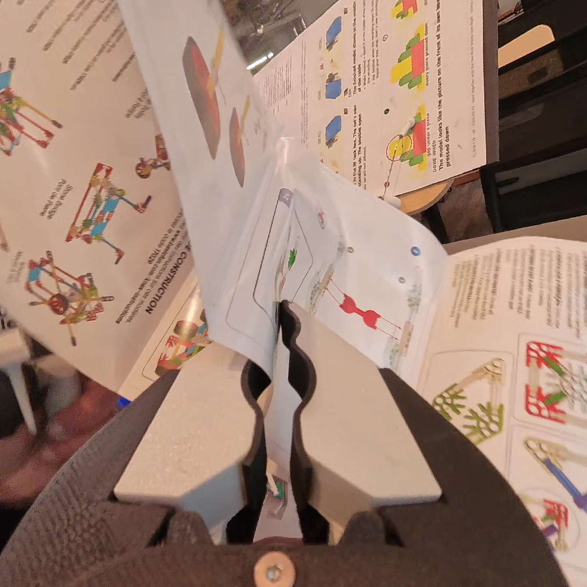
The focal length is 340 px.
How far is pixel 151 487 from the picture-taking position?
0.194 feet

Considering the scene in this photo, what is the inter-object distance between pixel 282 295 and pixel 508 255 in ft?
0.65

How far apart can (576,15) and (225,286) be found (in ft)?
9.06

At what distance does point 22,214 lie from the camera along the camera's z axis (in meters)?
0.12

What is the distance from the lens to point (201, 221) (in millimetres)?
91

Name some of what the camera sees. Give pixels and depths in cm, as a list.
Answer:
- thin paper booklet (313, 245): 15.9 cm

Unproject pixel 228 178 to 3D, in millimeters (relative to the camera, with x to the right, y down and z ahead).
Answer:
(-19, -32, 104)

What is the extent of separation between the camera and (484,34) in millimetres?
369

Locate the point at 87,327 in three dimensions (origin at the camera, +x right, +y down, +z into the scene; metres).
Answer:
(-0.081, 0.014, 0.132)

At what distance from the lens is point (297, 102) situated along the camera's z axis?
0.54 meters

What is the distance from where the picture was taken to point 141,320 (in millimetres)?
134

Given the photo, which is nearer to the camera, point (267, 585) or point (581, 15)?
point (267, 585)

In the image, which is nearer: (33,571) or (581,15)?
(33,571)

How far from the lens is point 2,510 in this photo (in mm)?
255

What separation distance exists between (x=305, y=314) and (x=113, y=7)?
0.11 metres

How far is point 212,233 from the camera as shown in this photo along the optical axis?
94 millimetres

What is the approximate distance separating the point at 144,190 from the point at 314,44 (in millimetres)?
510

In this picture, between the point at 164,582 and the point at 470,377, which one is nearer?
the point at 164,582
